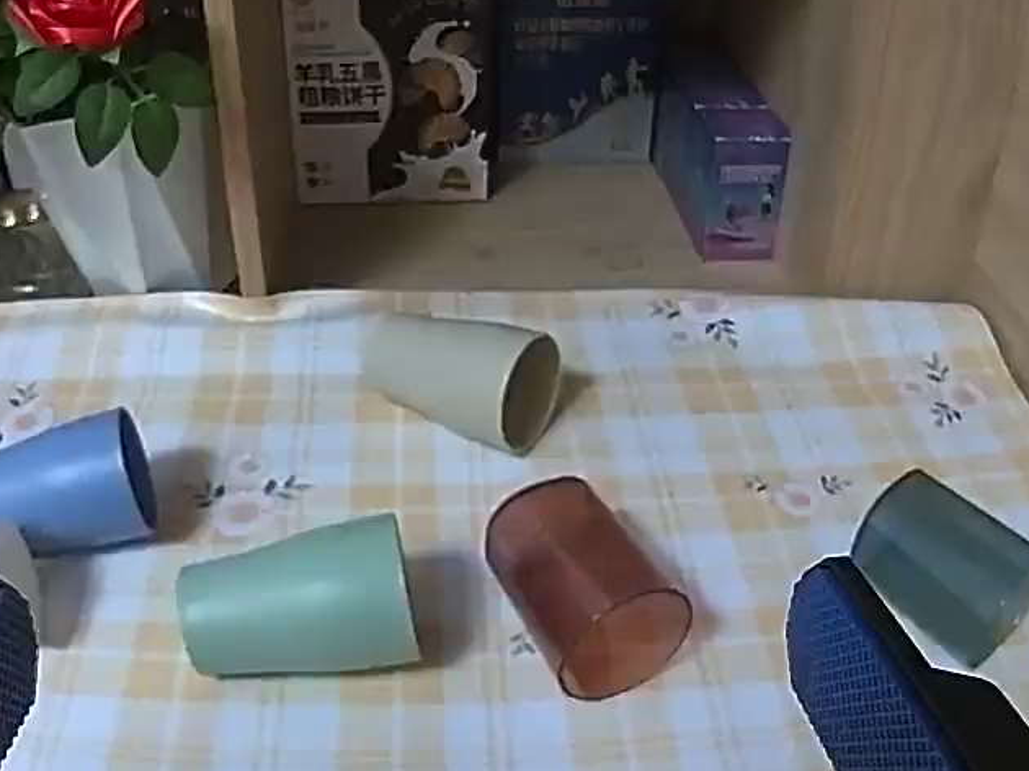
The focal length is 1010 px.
- The red cup near (603, 616) is how far from the green cup near (314, 601)? A rough figure will do. Use a full sentence.
- As the crow flies, the green cup near (314, 601) to the red cup near (603, 616) is 0.12m.
- How much jaw opening does the red cup near (603, 616) require? A rough figure will do. Use a full sentence.
- The width across the red cup near (603, 616) works out to 0.06m.
- With the gripper opened to 0.1m, will the green cup near (314, 601) fit between the fingers? Return a boolean.
- true
